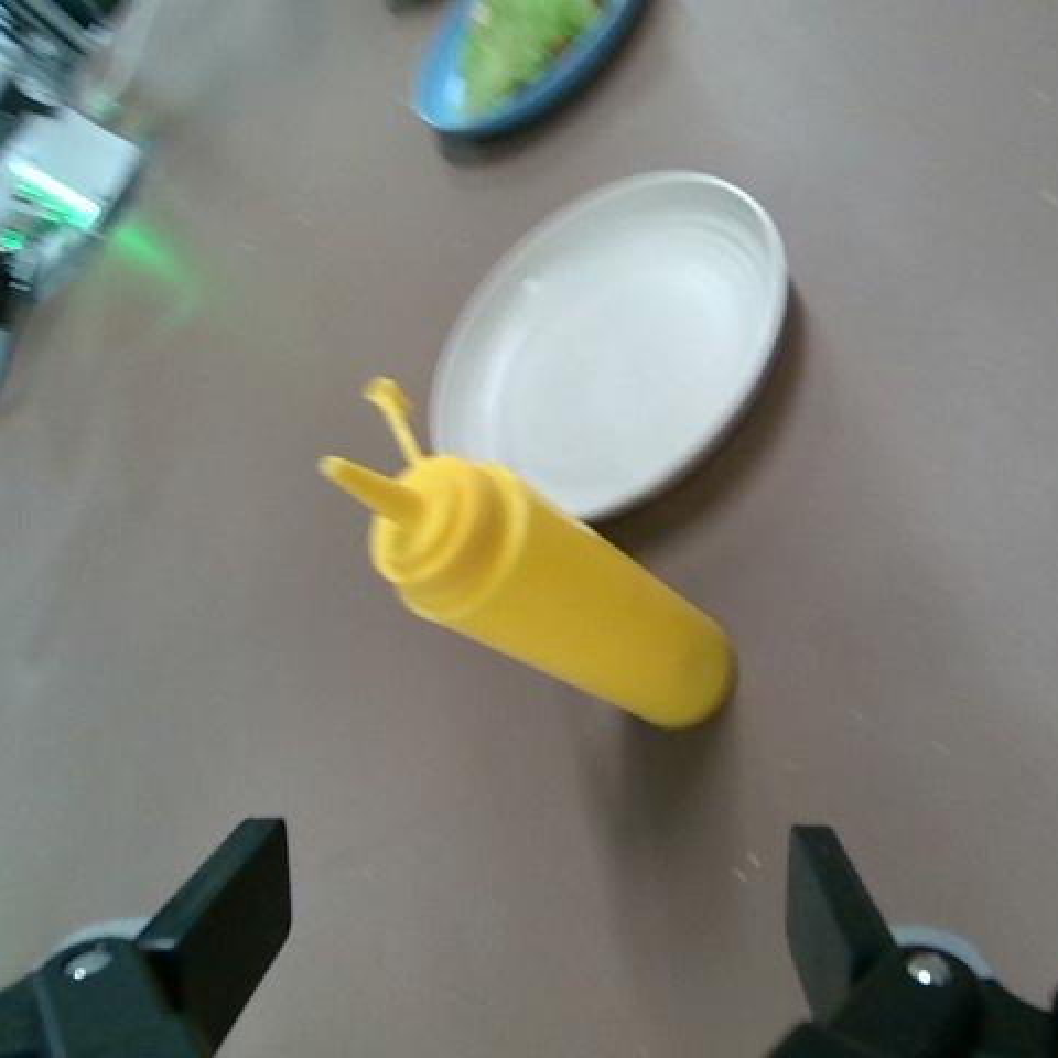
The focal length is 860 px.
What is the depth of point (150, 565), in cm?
60.9
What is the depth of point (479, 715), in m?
0.388
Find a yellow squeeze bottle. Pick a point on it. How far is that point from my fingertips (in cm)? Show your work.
Where the fingertips would meet: at (546, 843), depth ≈ 16.4 cm
Yellow squeeze bottle: at (477, 552), depth ≈ 22.2 cm
Forward = object depth − fingertip depth = 22.2 − 16.4 = 5.8 cm
Right of the fingertips ≈ -2.2 cm
Down from the fingertips ≈ -5.5 cm
Total distance = √(forward² + right² + down²) = √(5.8² + (-2.2)² + (-5.5)²) = 8.3 cm
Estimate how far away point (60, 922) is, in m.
0.493
